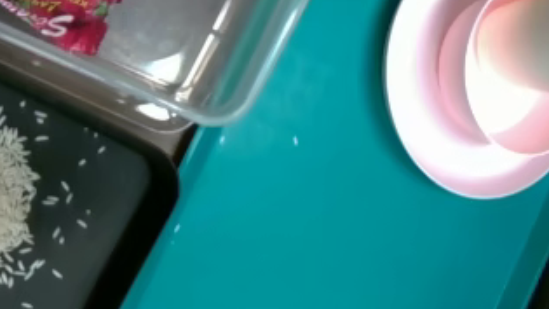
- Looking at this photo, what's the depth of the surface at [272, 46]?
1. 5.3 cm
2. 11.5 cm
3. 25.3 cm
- 3. 25.3 cm
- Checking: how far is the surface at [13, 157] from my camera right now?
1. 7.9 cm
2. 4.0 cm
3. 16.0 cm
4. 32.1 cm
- 4. 32.1 cm
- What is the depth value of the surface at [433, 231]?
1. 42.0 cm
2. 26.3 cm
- 1. 42.0 cm
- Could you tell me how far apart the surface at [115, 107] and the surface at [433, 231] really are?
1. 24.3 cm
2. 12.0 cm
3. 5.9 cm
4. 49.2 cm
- 1. 24.3 cm
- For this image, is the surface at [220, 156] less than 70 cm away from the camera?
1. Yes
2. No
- 1. Yes
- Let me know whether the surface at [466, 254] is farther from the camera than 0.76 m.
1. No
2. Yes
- 1. No
